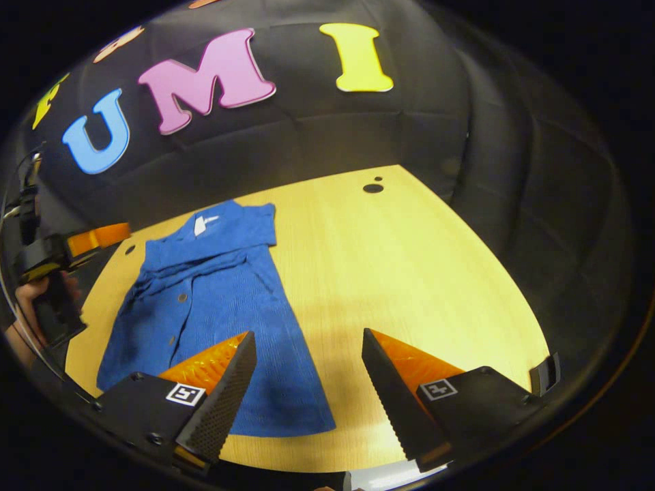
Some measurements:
Which has more distance from the camera: the yellow wooden table seen at (413, 273) or the surface at (265, 367)?

yellow wooden table seen at (413, 273)

Could you work out the distance between the surface at (265, 367) and the blue buttoned garment seen at (207, 306), in centimetres? Just the number.

16.7

I'd like the distance from the camera to the blue buttoned garment seen at (207, 306). Use centimetres. Just the number.

31.3

What's the depth of the surface at (166, 302) in this frame, in centimetres? Just the number.

32.4

camera distance: the surface at (183, 389) less than the surface at (224, 153)?

Yes.

what is the distance from camera to the surface at (235, 124) minus the distance to the surface at (265, 395)
Use centimetres. Just the number.

27.6

Please estimate how far the yellow wooden table seen at (413, 273) lies from the surface at (235, 124). Use centimetres. Just the number.

57.8

So how far away from us is the surface at (140, 179) in this picture, in centimetres? Just the number.

48.5

